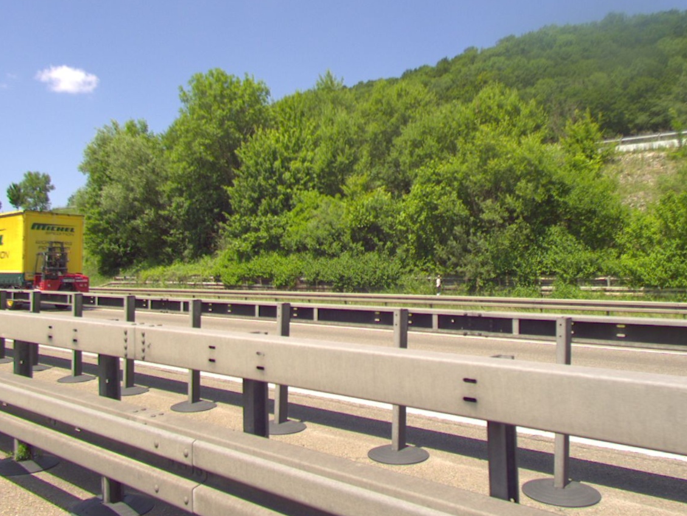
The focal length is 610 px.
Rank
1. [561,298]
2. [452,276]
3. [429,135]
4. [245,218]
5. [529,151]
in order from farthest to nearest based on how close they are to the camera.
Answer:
[245,218], [429,135], [452,276], [529,151], [561,298]

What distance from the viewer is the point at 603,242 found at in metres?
22.8

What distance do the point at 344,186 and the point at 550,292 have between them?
13994 mm

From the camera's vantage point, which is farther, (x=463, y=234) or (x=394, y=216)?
(x=394, y=216)

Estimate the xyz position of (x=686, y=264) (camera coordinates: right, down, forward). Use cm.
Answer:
(1130, 20, 2033)

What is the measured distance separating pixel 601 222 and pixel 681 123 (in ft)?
42.6

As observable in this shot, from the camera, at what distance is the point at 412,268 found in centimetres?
2654

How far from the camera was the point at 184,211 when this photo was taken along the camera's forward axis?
123 ft

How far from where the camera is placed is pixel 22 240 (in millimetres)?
24283

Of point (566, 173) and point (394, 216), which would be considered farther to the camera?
point (394, 216)

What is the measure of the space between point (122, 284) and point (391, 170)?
65.1ft

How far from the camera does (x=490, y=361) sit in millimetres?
10350

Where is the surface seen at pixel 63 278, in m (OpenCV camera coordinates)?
(-10.81, 0.75, 23.15)

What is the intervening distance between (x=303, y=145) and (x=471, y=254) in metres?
13.7

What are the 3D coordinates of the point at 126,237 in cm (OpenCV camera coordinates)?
(-1499, -138, 4165)

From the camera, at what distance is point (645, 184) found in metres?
29.0

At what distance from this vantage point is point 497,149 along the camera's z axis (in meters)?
24.0

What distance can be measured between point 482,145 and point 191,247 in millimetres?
20862

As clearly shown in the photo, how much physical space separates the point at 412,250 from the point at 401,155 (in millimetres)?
6536

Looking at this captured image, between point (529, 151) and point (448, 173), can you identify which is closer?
point (529, 151)

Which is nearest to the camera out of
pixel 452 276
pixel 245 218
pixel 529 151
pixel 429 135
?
pixel 529 151

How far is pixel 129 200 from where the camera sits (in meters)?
38.7

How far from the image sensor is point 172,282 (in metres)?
36.9
